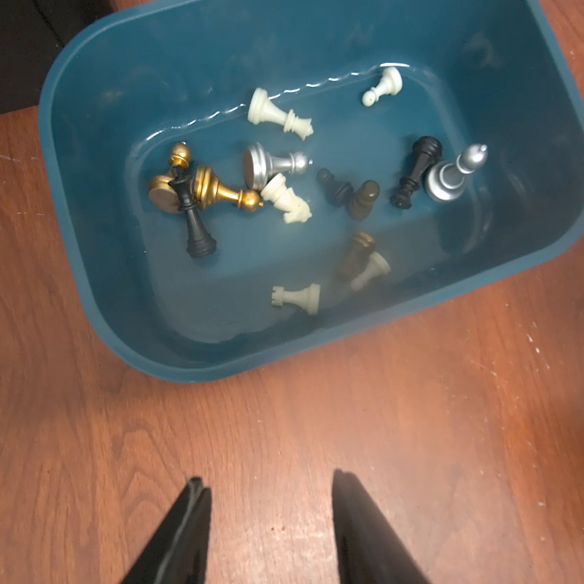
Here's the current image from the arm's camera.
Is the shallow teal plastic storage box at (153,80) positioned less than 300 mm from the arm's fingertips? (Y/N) Y
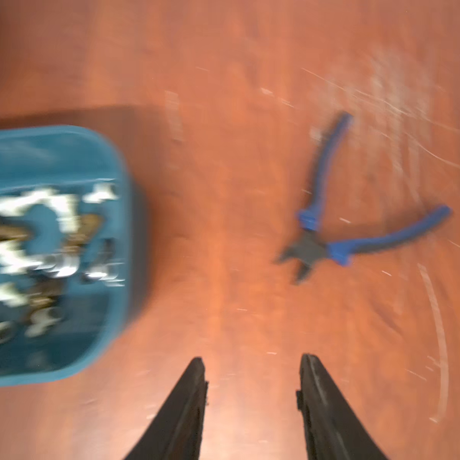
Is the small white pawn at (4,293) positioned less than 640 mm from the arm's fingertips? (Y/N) Y
